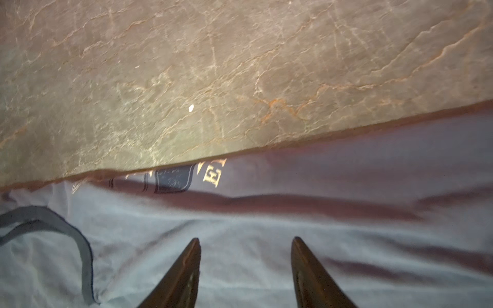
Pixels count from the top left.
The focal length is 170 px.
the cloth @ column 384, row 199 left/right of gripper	Right.
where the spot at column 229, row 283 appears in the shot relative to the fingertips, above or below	Below.
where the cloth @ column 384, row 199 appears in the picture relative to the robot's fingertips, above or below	Above.
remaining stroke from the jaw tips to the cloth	5 cm.
